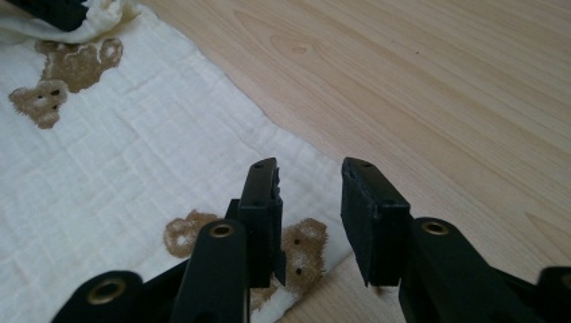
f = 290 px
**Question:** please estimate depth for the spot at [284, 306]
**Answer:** 12.6 centimetres.

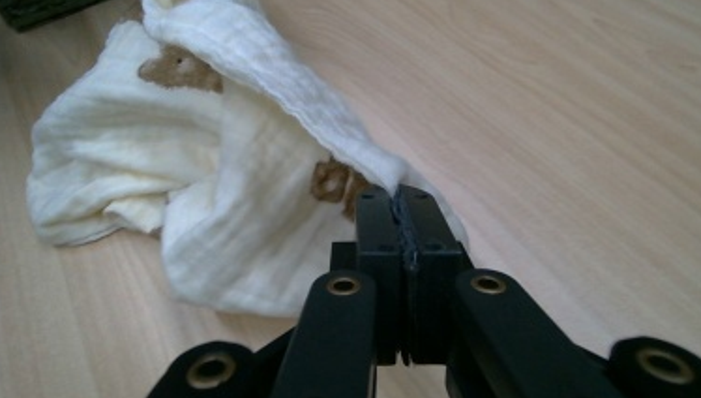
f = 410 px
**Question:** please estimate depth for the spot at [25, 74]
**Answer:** 27.2 centimetres.

